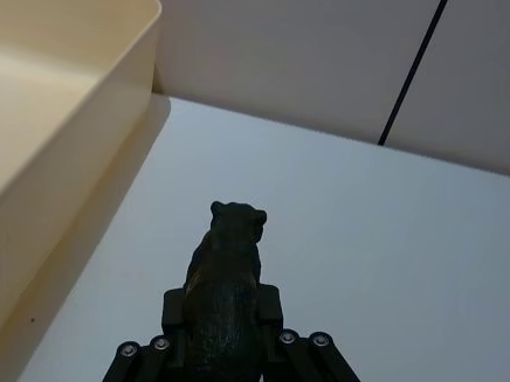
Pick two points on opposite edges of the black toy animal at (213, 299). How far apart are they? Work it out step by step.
Real size ≈ 2.4 cm
Opposite edges: (185, 299), (255, 300)
Size in pixels = sqrt((255 - 185)^2 + (300 - 299)^2) = 70 px
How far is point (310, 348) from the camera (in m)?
0.14
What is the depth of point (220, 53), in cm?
36.2
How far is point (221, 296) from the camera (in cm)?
15.3
